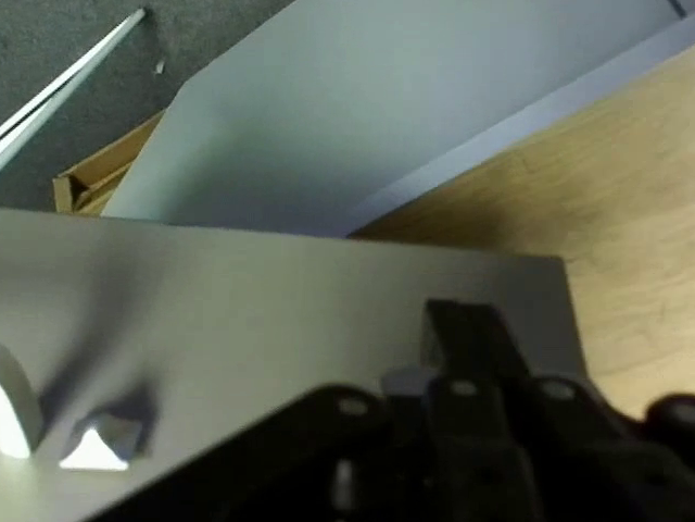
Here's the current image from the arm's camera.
As for the point at (482, 335) and the point at (595, 420), the farther away is the point at (482, 335).
The point at (422, 343) sits six inches from the camera.
Given the point at (428, 369) and the point at (340, 389), the farther one from the lens is the point at (428, 369).
The range from the camera to the point at (526, 324) is eight inches.
